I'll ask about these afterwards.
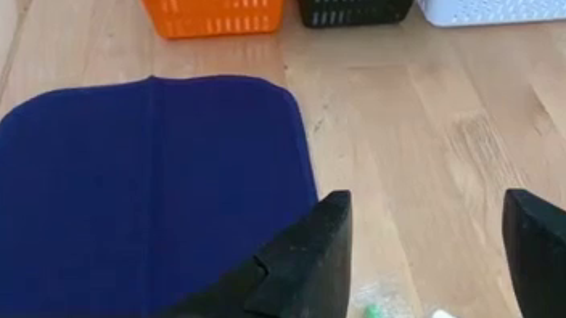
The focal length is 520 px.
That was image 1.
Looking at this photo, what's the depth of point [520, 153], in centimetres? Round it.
34 centimetres
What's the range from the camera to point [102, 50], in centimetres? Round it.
40 centimetres
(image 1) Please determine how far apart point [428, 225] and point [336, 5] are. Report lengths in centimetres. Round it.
19 centimetres
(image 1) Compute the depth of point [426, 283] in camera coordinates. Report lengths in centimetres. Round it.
28 centimetres
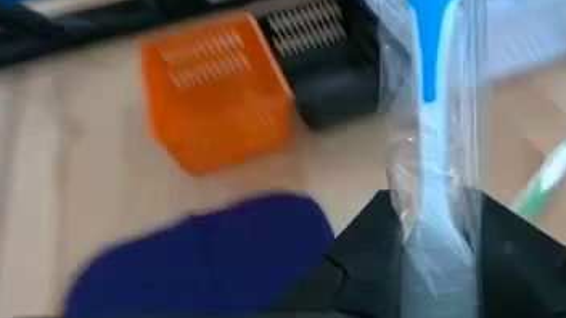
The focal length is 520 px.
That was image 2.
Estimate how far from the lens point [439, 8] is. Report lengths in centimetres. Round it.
9 centimetres
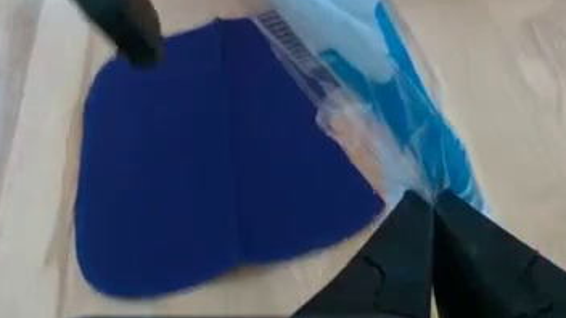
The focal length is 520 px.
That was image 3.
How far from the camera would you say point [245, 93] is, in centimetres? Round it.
34 centimetres
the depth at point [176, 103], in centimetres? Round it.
35 centimetres
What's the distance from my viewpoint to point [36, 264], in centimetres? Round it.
32 centimetres
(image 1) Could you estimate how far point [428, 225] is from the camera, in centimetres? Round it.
30 centimetres
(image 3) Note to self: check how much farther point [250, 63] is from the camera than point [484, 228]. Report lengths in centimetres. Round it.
27 centimetres
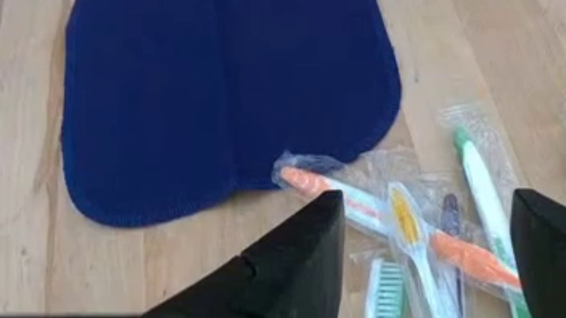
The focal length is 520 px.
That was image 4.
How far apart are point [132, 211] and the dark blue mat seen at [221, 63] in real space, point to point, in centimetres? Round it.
9 centimetres
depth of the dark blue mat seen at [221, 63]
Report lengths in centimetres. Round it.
30 centimetres
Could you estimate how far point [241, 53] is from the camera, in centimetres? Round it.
30 centimetres
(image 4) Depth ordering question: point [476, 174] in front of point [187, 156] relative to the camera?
yes
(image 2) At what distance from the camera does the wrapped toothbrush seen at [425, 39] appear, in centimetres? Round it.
9 centimetres
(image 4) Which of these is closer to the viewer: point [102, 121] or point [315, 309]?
point [315, 309]
